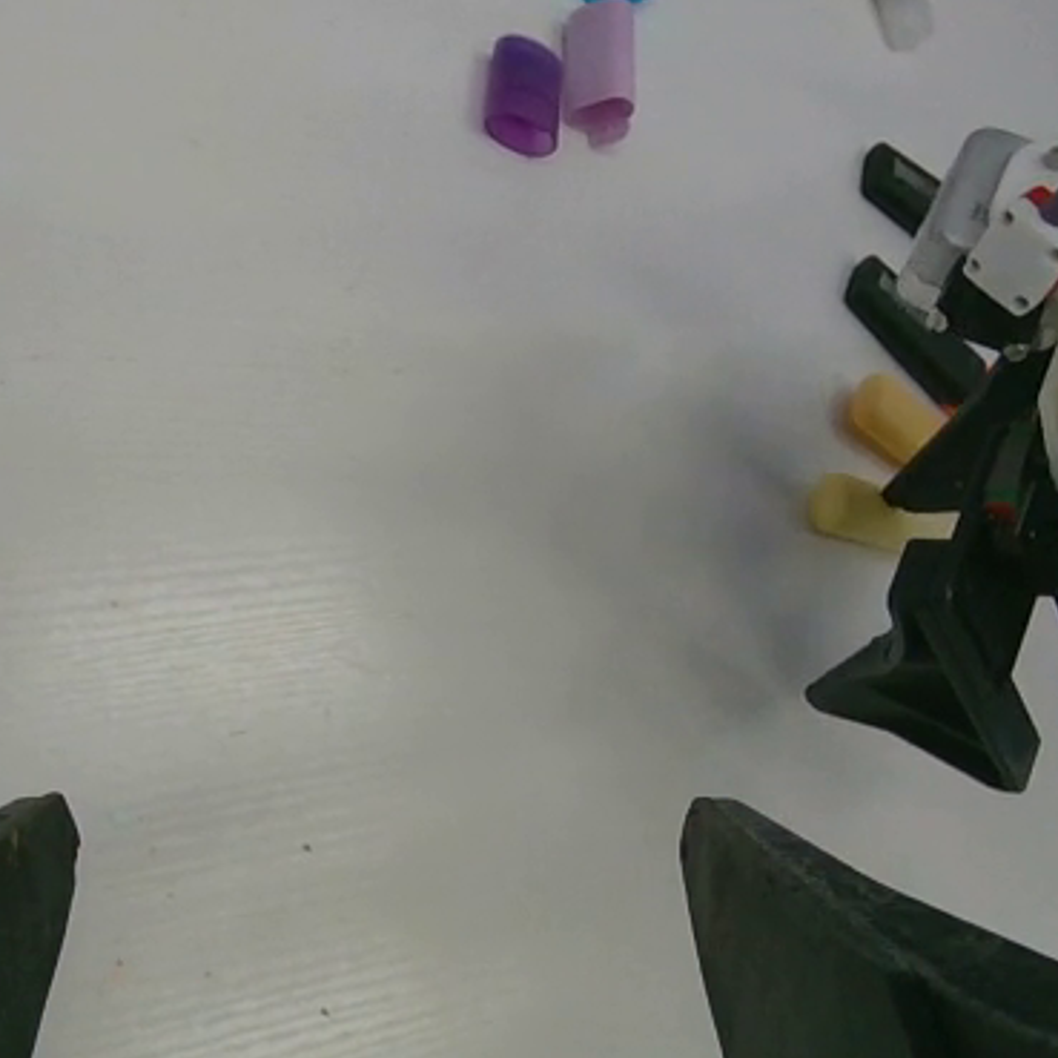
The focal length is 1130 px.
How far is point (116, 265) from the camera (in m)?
0.294
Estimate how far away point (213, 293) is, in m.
0.308
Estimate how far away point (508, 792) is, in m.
0.343
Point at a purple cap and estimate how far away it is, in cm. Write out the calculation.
Location: (523, 70)
Opposite edges: (489, 93), (560, 99)
Size in pixels = √((560 - 489)² + (99 - 93)²) = 71 px
Real size ≈ 2.4 cm
Depth = focal length · real size / size in pixels = 1130 · 2.4 / 71 = 38.2 cm
